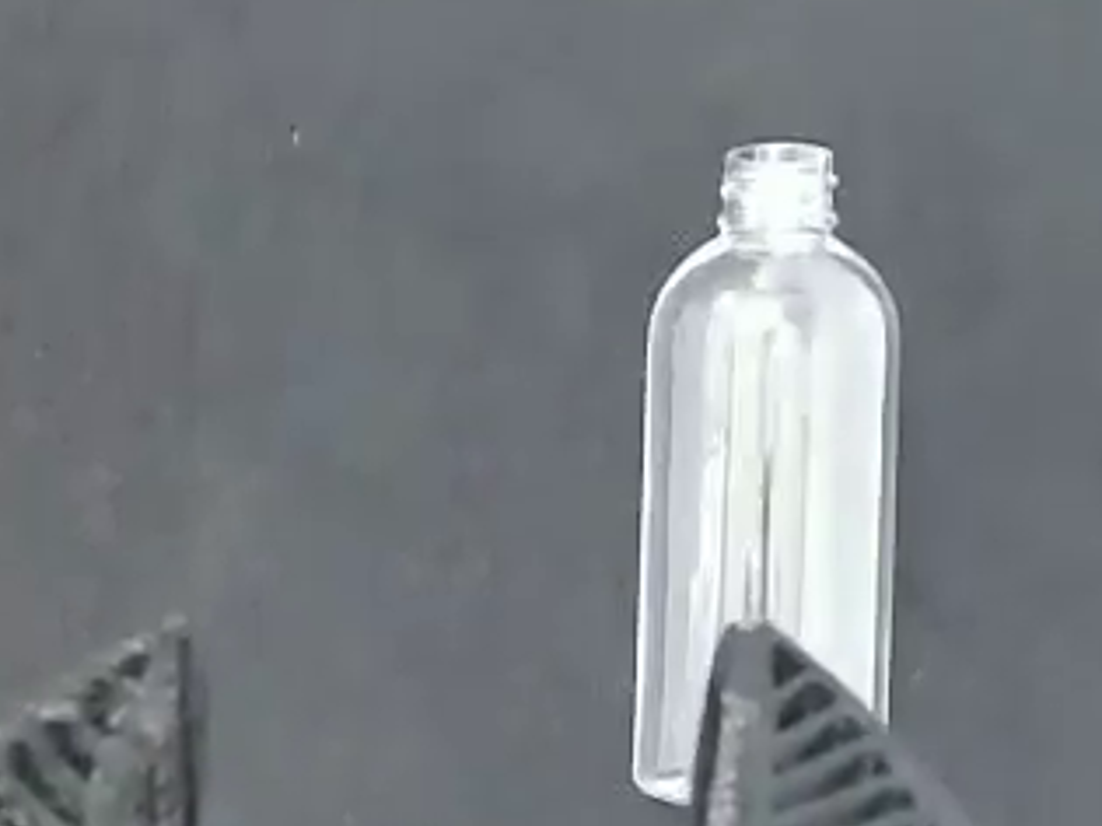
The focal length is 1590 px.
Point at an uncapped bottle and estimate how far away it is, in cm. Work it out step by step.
Position in the image: (767, 488)
Opposite edges: (645, 471), (893, 478)
Size in pixels = √((893 − 645)² + (478 − 471)²) = 248 px
Physical size ≈ 4.1 cm
Distance from the camera = focal length × physical size ÷ size in pixels = 1590 × 4.1 ÷ 248 = 26.3 cm
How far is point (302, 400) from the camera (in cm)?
28.1
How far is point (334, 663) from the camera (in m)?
0.283
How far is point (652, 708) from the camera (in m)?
0.284
